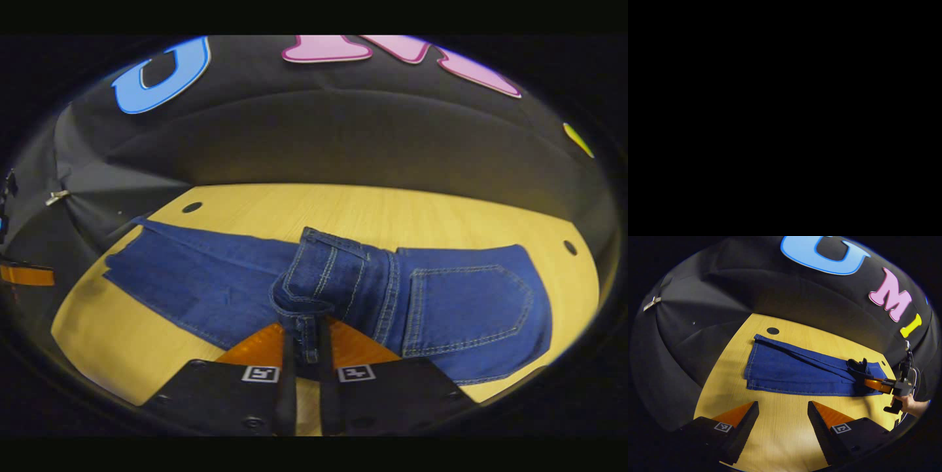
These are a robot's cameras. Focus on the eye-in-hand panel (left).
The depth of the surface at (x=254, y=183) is 49.5 cm.
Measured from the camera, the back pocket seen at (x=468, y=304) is 15.7 cm away.
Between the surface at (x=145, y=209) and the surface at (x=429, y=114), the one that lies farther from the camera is the surface at (x=145, y=209).
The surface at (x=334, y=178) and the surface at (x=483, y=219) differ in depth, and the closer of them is the surface at (x=483, y=219).
